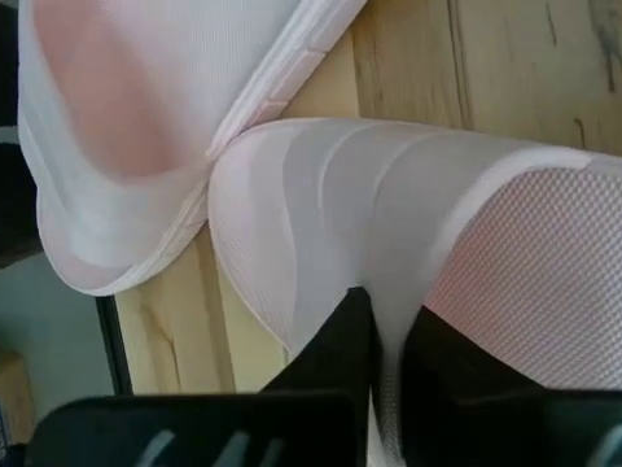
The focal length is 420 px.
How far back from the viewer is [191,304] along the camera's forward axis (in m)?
0.23

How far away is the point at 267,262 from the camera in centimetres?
16.1

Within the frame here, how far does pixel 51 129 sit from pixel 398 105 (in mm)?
158

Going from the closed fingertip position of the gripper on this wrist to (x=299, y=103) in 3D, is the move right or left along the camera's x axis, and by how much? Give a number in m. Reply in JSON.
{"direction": "left", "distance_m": 0.023}

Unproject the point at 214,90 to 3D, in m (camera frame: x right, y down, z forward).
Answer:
(-0.041, -0.062, 0.185)

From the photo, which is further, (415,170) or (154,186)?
(154,186)

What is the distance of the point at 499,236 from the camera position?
0.402 ft

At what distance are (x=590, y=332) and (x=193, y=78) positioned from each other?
18.1 centimetres

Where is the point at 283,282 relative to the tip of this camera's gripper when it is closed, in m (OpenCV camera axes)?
(-0.029, -0.001, 0.044)

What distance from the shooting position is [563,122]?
0.401ft

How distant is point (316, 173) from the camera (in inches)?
5.23

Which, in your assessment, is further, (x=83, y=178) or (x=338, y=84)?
(x=83, y=178)

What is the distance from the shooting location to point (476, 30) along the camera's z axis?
132mm

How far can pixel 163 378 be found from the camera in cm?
25.8

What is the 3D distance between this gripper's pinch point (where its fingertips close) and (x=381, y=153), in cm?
4.0

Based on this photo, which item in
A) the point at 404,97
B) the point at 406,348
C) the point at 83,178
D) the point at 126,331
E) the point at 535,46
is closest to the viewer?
the point at 406,348

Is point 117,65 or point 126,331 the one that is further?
point 126,331

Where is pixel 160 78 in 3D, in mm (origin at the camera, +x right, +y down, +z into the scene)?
(-71, -73, 205)

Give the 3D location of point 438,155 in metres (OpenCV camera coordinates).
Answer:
(0.030, -0.018, 0.097)

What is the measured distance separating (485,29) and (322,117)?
6.5 cm

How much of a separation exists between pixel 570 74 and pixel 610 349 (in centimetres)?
8.1

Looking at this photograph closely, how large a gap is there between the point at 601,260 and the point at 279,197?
4.00 inches

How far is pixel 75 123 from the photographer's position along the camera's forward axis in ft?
0.65

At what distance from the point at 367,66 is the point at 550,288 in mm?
99

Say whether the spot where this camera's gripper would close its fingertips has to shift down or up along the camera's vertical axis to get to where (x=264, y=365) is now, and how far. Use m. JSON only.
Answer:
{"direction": "down", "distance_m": 0.046}

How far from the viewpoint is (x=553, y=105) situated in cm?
12.3

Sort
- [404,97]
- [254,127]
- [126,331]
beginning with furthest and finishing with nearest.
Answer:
1. [126,331]
2. [254,127]
3. [404,97]
